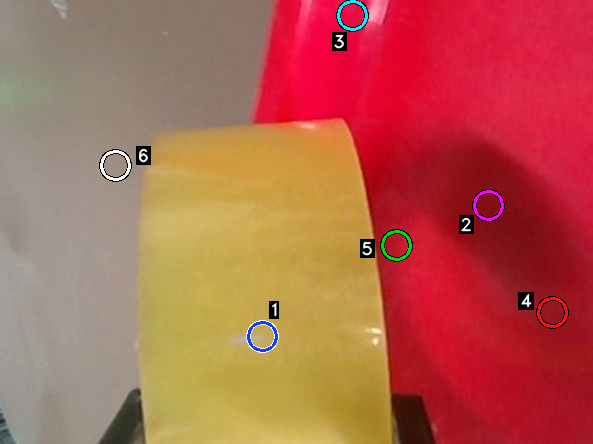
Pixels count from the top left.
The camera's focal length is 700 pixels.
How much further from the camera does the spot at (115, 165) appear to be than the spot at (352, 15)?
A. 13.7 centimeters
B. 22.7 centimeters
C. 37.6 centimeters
B

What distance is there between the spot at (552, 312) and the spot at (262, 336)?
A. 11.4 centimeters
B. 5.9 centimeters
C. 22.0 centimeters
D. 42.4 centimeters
A

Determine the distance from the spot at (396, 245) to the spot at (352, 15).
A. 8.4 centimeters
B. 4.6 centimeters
A

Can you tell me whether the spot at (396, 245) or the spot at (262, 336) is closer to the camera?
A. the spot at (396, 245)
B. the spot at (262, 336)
B

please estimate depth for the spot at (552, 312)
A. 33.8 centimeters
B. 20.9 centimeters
B

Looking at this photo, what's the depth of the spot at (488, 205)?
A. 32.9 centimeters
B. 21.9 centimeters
B

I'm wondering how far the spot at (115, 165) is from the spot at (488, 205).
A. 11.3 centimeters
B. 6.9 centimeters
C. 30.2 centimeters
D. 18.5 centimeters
C

